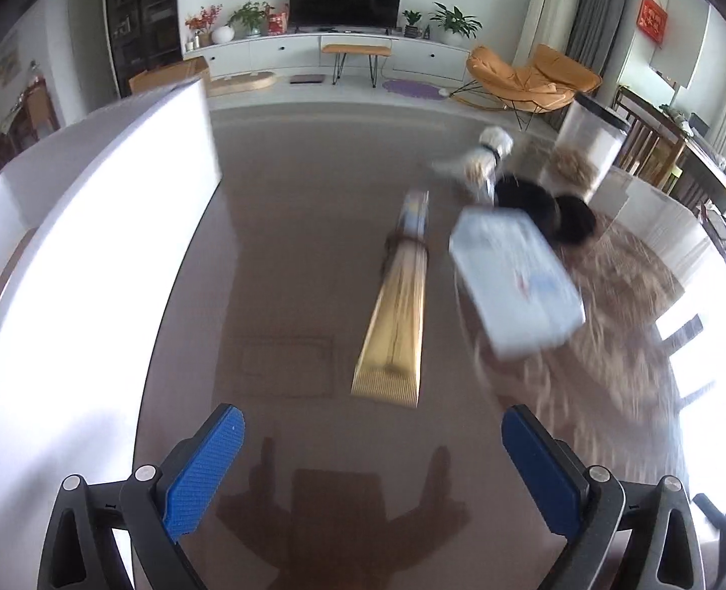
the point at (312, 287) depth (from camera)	18.7 centimeters.
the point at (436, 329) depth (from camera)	17.6 centimeters.
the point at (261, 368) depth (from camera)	15.4 centimeters.
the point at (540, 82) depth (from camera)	130.7 centimeters.
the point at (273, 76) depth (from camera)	194.3 centimeters.
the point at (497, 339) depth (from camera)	16.9 centimeters.
